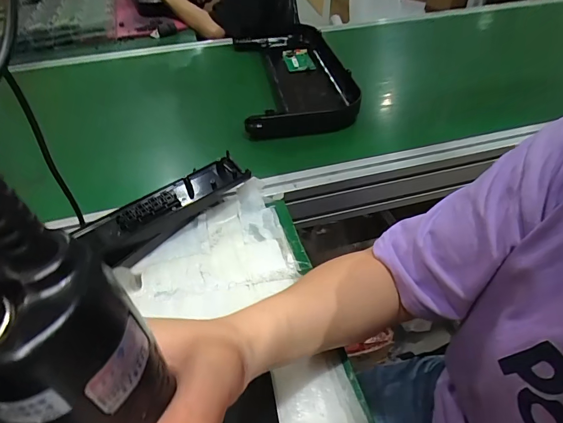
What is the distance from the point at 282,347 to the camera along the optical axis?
22.4 centimetres

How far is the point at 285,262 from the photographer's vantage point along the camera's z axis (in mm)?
412

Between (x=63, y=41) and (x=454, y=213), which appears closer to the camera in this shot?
(x=454, y=213)

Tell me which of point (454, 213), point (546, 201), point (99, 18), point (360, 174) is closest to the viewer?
point (546, 201)

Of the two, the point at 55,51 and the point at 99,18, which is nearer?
the point at 55,51

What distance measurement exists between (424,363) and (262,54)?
0.789 metres

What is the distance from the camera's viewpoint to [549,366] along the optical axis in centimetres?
21.8

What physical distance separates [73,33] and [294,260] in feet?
3.112

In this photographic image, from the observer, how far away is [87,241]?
1.360 ft

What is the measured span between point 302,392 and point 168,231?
22.7cm

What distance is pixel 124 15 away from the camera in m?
1.206

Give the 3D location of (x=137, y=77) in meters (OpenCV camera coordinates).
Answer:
(-0.369, -0.342, 0.933)

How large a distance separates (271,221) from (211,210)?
0.080 meters

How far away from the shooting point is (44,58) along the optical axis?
980mm

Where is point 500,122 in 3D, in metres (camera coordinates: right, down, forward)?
(0.921, -0.373, 1.536)

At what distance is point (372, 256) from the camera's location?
343mm

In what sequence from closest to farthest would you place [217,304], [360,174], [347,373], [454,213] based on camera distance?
[454,213], [347,373], [217,304], [360,174]

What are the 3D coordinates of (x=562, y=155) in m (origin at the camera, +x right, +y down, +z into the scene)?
(0.169, -0.033, 0.219)

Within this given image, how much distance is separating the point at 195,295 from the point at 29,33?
3.258ft

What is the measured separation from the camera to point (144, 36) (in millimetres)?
1026

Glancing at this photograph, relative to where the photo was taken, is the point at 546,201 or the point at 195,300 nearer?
the point at 546,201

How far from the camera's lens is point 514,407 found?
0.799 ft

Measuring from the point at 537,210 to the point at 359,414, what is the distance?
20.1cm
